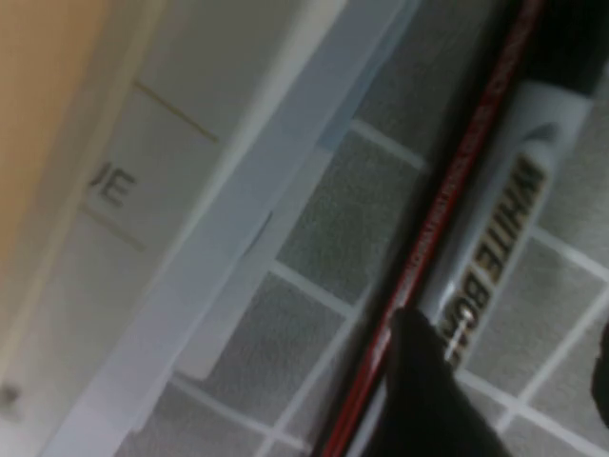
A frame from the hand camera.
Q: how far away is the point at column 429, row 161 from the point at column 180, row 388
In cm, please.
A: 8.7 centimetres
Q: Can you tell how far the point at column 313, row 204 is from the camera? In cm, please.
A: 14.0 centimetres
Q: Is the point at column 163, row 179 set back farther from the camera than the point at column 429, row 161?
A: No
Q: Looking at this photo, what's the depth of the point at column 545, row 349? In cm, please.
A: 15.4 centimetres
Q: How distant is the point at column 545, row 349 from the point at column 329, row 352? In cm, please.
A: 5.8 centimetres
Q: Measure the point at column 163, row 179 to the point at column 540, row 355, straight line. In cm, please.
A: 12.1 centimetres
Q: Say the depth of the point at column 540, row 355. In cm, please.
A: 15.3 centimetres
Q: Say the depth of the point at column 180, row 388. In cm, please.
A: 15.3 centimetres
